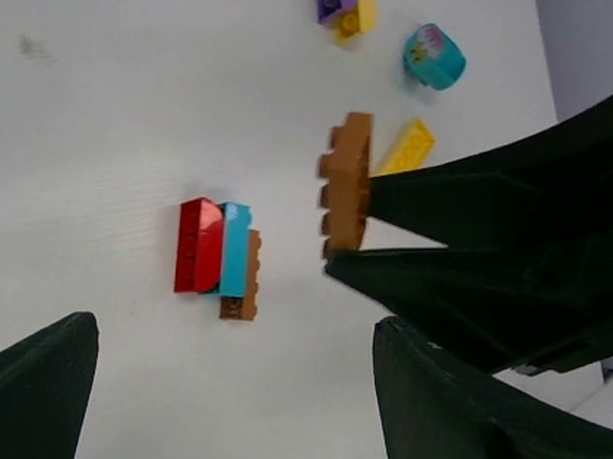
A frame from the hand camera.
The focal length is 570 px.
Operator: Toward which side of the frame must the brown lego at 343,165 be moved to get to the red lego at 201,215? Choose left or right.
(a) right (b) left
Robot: b
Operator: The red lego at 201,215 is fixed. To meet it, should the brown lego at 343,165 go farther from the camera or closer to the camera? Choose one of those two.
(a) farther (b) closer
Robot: a
